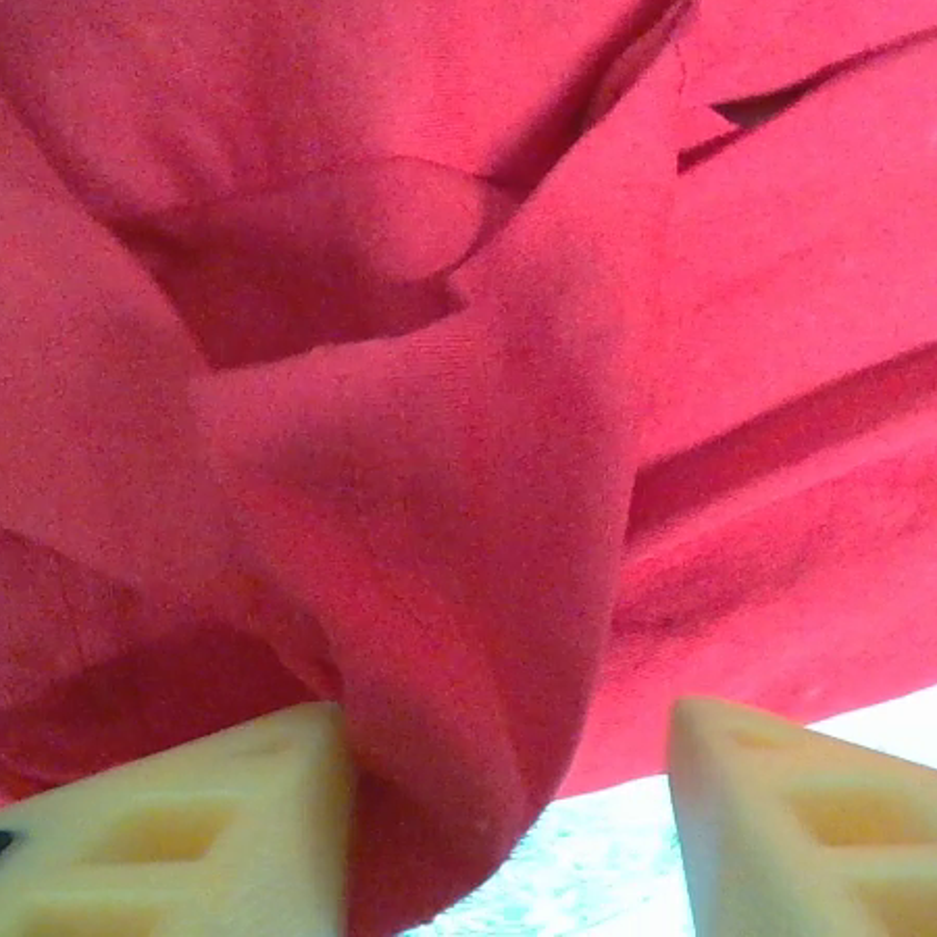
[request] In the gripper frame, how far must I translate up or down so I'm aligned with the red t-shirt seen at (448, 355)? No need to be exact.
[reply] up by 32 mm
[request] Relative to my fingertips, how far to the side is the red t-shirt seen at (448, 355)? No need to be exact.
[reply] left by 8 mm
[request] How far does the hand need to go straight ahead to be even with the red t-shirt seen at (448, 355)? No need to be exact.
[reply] about 40 mm
